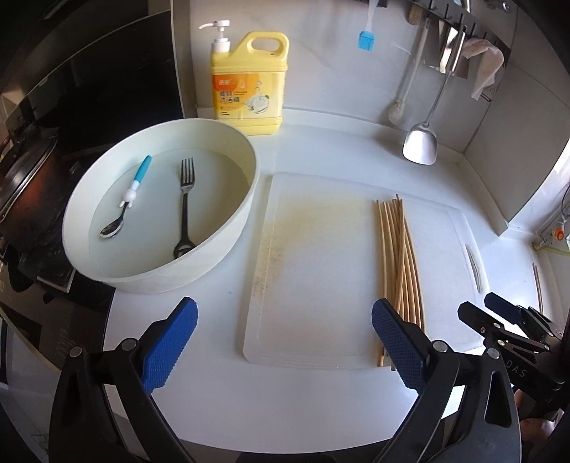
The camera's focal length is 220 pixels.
Find the distance between the surface at (385, 329) and the fork at (185, 210). [centimetres]

26.0 cm

Guess how far the surface at (406, 164) is from the lens. [centimetres]

41.4 cm

From the surface at (421, 174), how far is the surface at (385, 215) in centimetres?

21.8 cm

